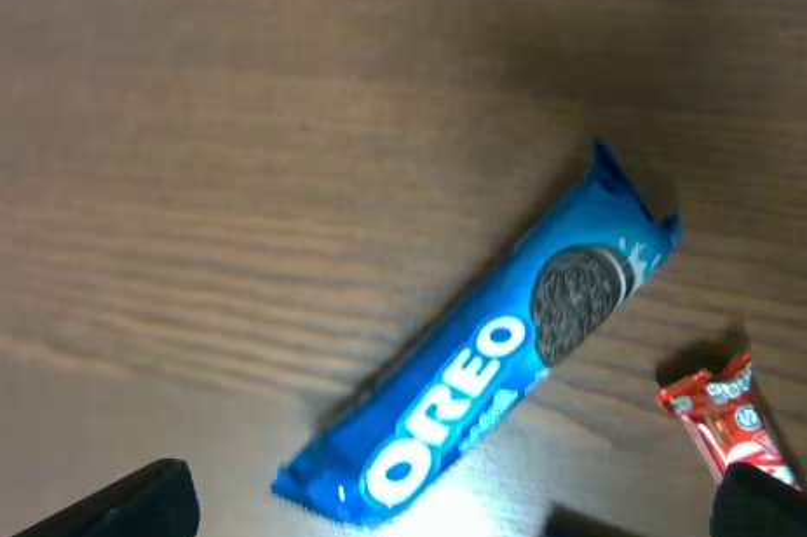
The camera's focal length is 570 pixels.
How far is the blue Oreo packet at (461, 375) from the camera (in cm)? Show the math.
Physical size: about 16.3 cm
Endpoints: (326, 516), (637, 195)
Size in pixels = sqrt((637 - 326)^2 + (516 - 195)^2) = 447 px
Distance = focal length * physical size / size in pixels = 570 * 16.3 / 447 = 20.8 cm
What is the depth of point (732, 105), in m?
0.224
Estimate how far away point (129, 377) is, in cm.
26.5
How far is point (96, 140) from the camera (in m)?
0.261
